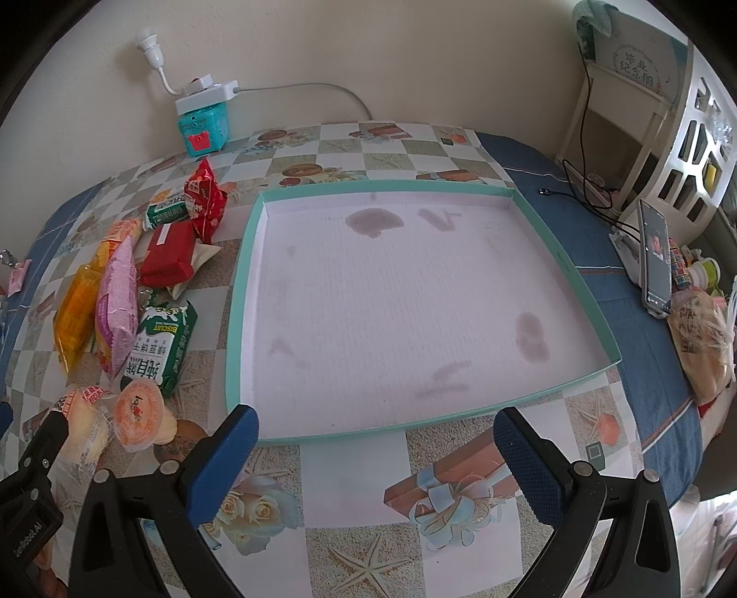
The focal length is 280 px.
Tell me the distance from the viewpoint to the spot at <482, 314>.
roughly 0.219 m
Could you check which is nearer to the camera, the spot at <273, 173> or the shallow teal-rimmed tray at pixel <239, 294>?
the shallow teal-rimmed tray at pixel <239, 294>
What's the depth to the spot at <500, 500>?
roughly 0.144 m
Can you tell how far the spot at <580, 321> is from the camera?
roughly 0.218 m
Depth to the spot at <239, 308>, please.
roughly 0.179 m
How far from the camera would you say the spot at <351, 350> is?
roughly 0.196 m
